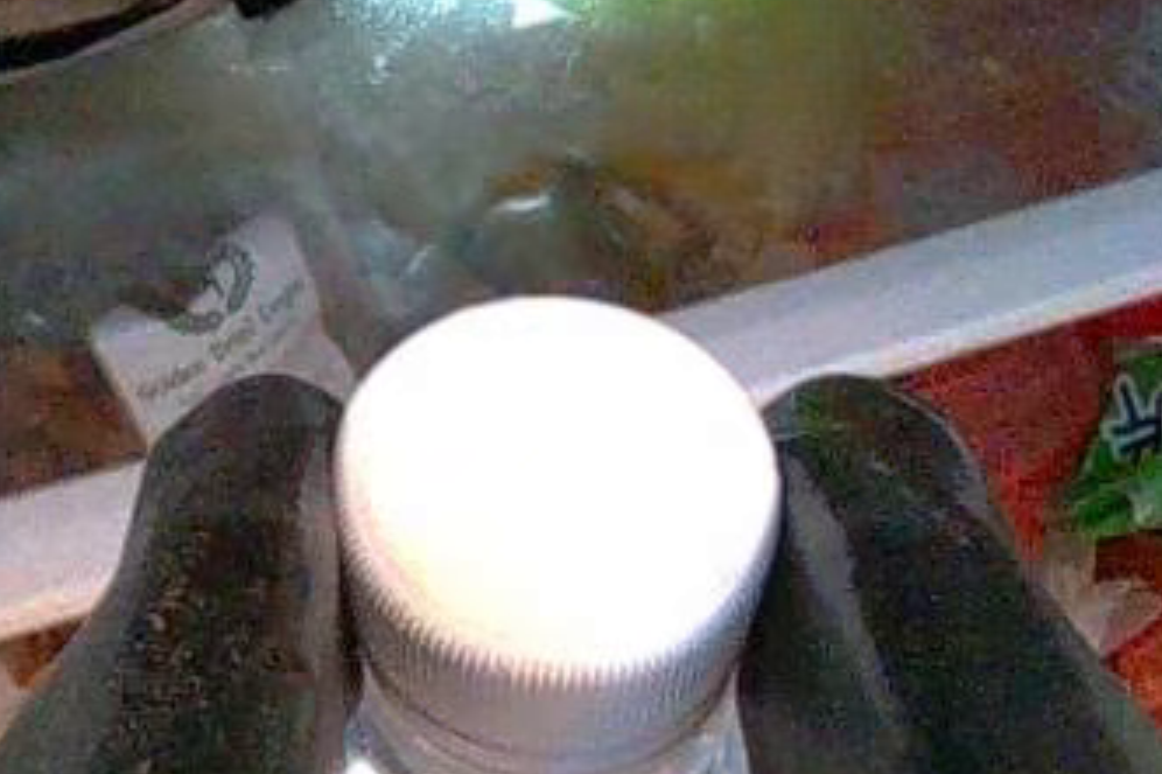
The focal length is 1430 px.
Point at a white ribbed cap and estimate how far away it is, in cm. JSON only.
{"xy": [554, 478], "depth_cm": 8.7}
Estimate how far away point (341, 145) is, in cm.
49.1
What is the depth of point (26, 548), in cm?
34.0
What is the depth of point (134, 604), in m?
0.072
